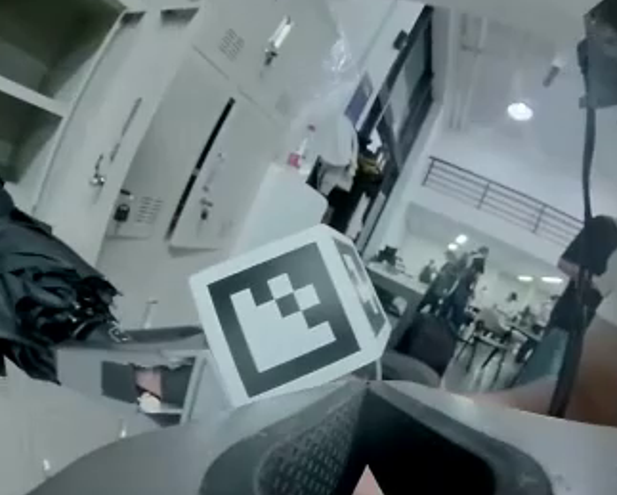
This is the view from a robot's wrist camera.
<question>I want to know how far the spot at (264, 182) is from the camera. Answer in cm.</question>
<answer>~100.9 cm</answer>
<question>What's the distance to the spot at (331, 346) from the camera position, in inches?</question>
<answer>~4.6 in</answer>
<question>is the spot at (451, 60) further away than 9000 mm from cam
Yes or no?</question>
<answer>no</answer>
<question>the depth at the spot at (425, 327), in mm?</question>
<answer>~1583 mm</answer>
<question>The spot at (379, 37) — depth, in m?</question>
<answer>~2.003 m</answer>
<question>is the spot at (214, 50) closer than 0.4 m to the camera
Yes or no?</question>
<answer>no</answer>
